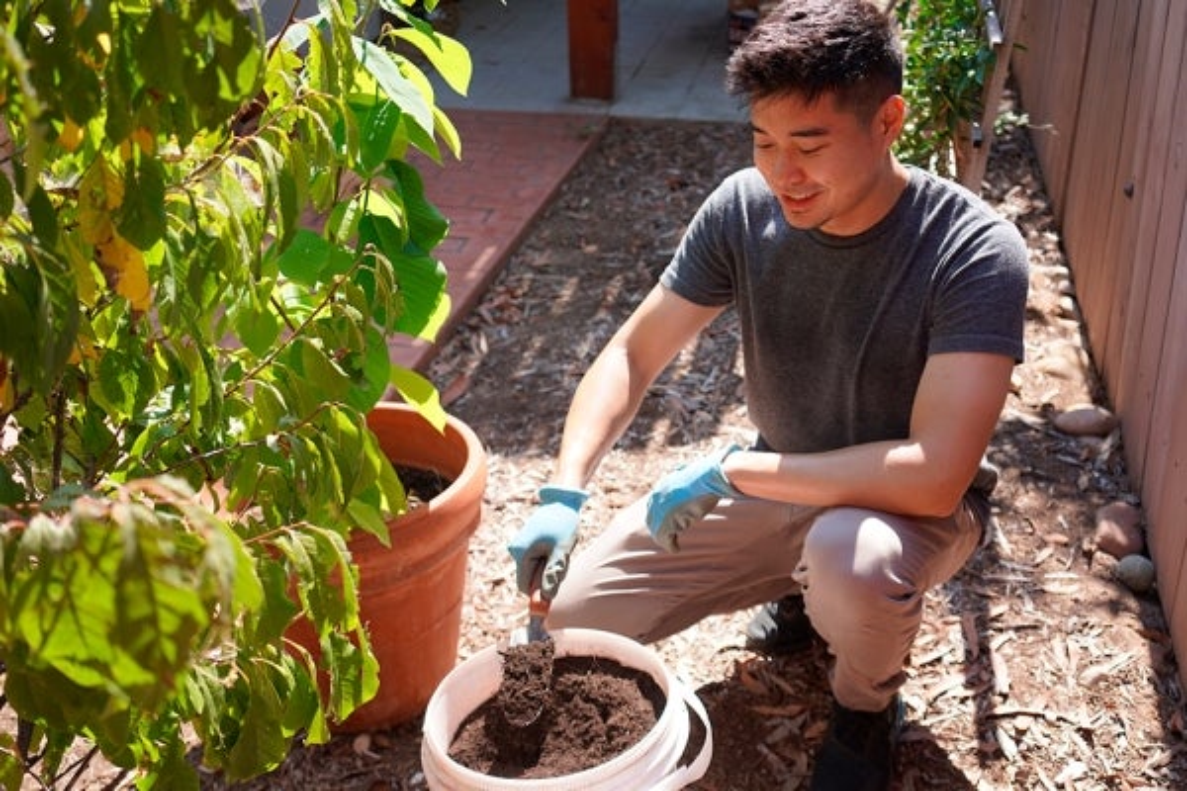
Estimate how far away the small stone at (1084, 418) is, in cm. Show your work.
Endpoints: (1052, 421), (1116, 421)
Physical size: about 17.2 cm
Size in pixels = 1116 - 1052 = 64 px
Focal length: about 1480 px
Depth = focal length * physical size / size in pixels = 1480 * 17.2 / 64 = 397.8 cm
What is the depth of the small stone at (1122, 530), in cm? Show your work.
Endpoints: (1119, 501), (1119, 559)
Physical size: about 13.8 cm
Size in pixels = 559 - 501 = 58 px
Depth = focal length * physical size / size in pixels = 1480 * 13.8 / 58 = 352.1 cm
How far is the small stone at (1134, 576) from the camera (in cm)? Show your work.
Endpoints: (1113, 573), (1155, 573)
Physical size: about 9.4 cm
Size in pixels = 1155 - 1113 = 42 px
Depth = focal length * physical size / size in pixels = 1480 * 9.4 / 42 = 331.2 cm
